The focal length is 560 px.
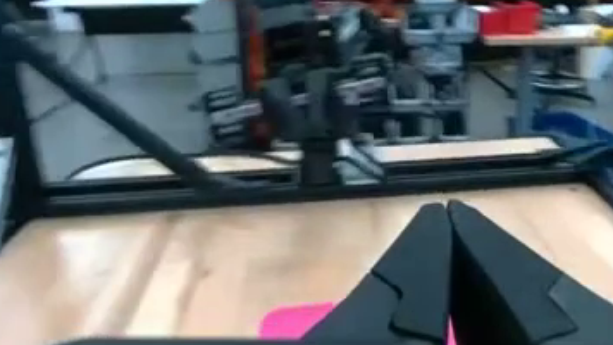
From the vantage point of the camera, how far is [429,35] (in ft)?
6.96

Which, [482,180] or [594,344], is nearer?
[594,344]

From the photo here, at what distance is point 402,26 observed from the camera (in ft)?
7.11

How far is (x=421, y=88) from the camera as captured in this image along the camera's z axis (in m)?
2.29

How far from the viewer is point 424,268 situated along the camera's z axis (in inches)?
2.97

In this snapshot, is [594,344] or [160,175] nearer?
[594,344]

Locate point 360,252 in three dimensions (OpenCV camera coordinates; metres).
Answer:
(0.060, 0.085, 0.607)

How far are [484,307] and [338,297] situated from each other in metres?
0.47

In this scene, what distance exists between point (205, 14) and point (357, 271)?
7.713ft

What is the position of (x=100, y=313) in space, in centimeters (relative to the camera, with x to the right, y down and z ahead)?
(-18.4, 12.7, 55.3)

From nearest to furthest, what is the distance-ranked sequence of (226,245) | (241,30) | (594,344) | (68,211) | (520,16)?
(594,344) → (226,245) → (68,211) → (520,16) → (241,30)

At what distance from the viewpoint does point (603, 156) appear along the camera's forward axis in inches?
27.74

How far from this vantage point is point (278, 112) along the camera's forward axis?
53.7 cm

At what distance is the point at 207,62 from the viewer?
110.07 inches

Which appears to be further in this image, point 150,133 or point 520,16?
point 520,16

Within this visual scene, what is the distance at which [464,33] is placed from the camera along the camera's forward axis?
2106 millimetres

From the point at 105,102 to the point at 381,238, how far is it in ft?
1.22

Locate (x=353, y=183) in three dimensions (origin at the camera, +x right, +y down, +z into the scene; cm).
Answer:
(6.4, 1.4, 73.1)

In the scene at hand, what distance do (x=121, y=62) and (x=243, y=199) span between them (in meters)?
3.90

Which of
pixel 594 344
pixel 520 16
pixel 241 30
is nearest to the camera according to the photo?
pixel 594 344

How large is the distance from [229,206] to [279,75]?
241mm

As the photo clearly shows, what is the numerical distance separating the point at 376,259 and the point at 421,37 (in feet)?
5.60

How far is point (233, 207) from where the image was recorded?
2.414ft
